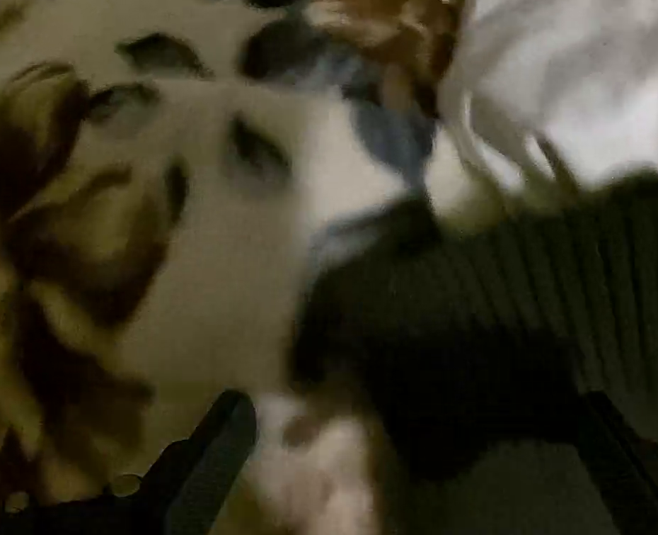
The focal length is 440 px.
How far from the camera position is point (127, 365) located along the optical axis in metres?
0.084

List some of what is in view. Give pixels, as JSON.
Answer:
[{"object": "crumpled white garment", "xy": [634, 3]}]

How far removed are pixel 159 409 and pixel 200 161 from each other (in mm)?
54

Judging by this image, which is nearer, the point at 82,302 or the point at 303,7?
the point at 82,302

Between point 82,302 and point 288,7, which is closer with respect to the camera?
point 82,302

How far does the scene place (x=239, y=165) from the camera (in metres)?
0.097

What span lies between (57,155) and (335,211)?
0.229ft

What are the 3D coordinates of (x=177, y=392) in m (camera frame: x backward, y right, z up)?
(-0.085, -0.032, -0.025)

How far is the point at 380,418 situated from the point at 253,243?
0.048 m

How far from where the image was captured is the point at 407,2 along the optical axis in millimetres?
118

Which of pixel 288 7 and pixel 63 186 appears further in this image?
pixel 288 7

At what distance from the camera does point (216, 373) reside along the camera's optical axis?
8.8cm

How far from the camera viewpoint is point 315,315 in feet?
0.312

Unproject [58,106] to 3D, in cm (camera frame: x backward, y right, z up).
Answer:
(-8.9, -7.0, 3.9)

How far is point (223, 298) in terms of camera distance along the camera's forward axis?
0.091 metres

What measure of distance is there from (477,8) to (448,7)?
1.3 centimetres

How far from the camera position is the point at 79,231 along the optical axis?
0.086 metres

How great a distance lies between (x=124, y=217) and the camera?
89mm
